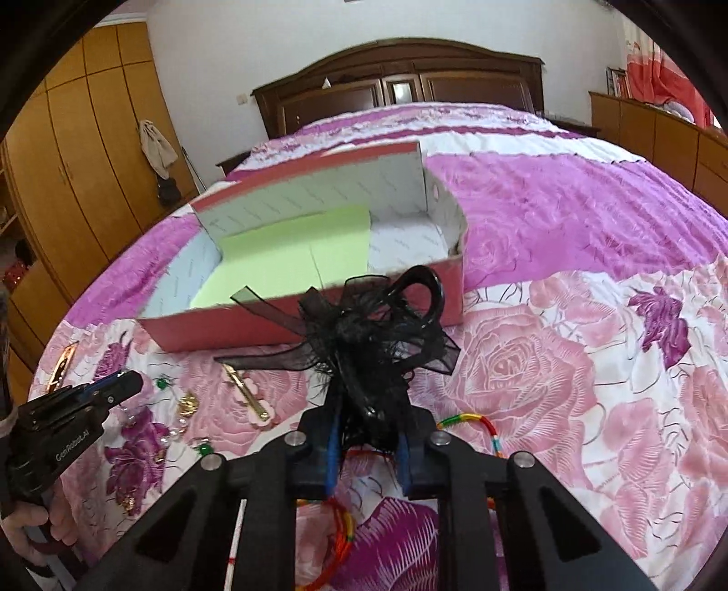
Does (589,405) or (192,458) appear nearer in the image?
(589,405)

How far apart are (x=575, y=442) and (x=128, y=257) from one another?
30.93 inches

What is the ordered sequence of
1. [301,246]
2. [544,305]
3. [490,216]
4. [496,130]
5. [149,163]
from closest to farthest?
[544,305]
[490,216]
[301,246]
[496,130]
[149,163]

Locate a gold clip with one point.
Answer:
(61, 361)

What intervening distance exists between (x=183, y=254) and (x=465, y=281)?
291mm

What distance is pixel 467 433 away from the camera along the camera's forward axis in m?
0.121

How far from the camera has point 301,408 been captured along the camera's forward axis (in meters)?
0.156

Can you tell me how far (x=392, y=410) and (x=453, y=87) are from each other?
196.5cm

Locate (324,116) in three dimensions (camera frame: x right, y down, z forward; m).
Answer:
(-0.272, -1.330, 1.497)

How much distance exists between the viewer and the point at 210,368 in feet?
0.629

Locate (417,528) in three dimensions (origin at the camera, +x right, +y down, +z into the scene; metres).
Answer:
(0.023, 0.092, 0.093)

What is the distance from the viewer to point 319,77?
136.2 cm

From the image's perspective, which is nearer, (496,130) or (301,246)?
(301,246)

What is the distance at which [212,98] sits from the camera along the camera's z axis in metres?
1.447

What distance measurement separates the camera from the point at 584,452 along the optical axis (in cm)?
9.1

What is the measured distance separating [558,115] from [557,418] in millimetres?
2237

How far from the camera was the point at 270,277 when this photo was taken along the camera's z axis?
260 millimetres

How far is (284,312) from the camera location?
6.34 inches
